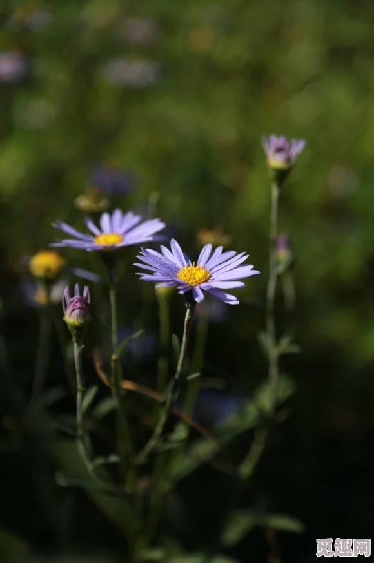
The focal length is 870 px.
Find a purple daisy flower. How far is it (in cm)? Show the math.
Position in the image: (198, 274)
Edges: (134, 265), (259, 272)
Span in the image = sqrt((259 - 134)^2 + (272 - 265)^2) = 125 px
True span ≈ 3.5 cm
Depth = focal length * true span / span in the image = 870 * 3.5 / 125 = 24.4 cm
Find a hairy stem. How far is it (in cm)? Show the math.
Position in the image: (170, 390)
Edges: (142, 461), (193, 306)
Span in the image = sqrt((193 - 142)^2 + (461 - 306)^2) = 163 px
True span ≈ 4.8 cm
Depth = focal length * true span / span in the image = 870 * 4.8 / 163 = 25.6 cm
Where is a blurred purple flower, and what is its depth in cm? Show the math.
Position in the image: (111, 232)
Edges: (49, 245), (164, 225)
Span in the image = sqrt((164 - 49)^2 + (245 - 225)^2) = 117 px
True span ≈ 3.7 cm
Depth = focal length * true span / span in the image = 870 * 3.7 / 117 = 27.5 cm
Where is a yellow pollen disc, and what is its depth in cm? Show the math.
Position in the image: (46, 264)
Edges: (28, 266), (64, 262)
Span in the image = sqrt((64 - 28)^2 + (266 - 262)^2) = 36 px
True span ≈ 1.2 cm
Depth = focal length * true span / span in the image = 870 * 1.2 / 36 = 29.0 cm
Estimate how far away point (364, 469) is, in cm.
39.3
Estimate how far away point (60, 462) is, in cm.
33.9
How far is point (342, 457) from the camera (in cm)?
40.0
